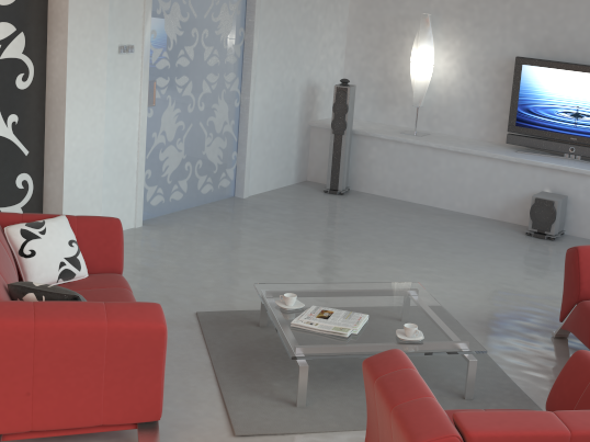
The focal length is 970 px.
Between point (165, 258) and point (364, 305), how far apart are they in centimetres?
216

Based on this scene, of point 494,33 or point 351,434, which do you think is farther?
point 494,33

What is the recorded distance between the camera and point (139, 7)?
7.78 m

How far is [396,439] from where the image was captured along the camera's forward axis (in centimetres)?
365

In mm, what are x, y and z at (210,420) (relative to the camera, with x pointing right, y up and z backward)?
(-420, -994, -4998)

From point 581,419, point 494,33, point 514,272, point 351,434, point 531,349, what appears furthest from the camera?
point 494,33

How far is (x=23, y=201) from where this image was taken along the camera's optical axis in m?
7.21

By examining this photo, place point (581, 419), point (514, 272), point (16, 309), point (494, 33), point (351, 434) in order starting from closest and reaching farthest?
point (581, 419) → point (16, 309) → point (351, 434) → point (514, 272) → point (494, 33)

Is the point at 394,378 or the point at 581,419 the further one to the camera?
the point at 394,378

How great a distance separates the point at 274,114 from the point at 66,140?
298cm

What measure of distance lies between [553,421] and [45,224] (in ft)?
10.8

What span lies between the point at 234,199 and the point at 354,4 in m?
2.66

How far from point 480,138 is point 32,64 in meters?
4.81

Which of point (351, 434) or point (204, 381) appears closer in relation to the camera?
point (351, 434)

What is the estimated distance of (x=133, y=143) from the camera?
317 inches

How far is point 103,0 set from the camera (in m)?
7.16

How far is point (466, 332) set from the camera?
18.3 feet

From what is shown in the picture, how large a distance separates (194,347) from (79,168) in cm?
208

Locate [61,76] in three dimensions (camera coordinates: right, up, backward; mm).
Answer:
(-1661, 1039, -7045)

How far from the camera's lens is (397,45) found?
33.7 feet

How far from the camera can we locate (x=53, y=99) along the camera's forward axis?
23.4ft

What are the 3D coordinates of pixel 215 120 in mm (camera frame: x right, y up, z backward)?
(-735, 939, -9070)

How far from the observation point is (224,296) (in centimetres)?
678
